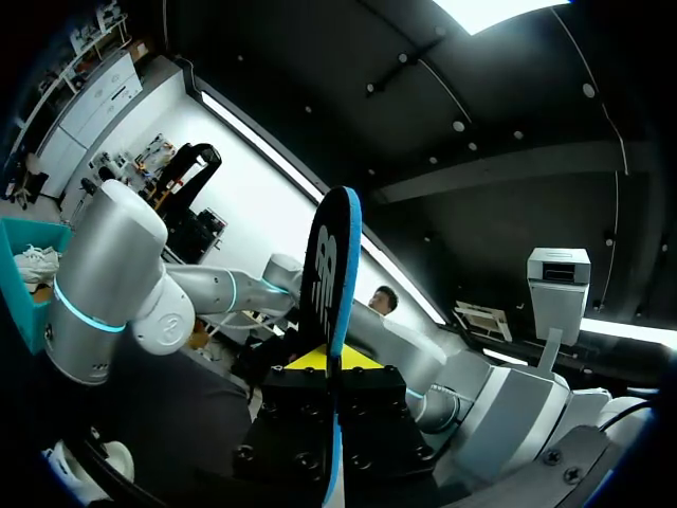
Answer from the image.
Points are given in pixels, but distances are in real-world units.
Measured point to point, pixel [433, 232] and pixel [439, 204] are 0.65 metres apart.
The range from the camera to pixel [433, 232] is 3.36 metres.
Of pixel [413, 270] and pixel [439, 204], the one sitting further away is pixel [413, 270].
From the viewpoint of this photo, pixel [363, 225] is 3.28 metres away.
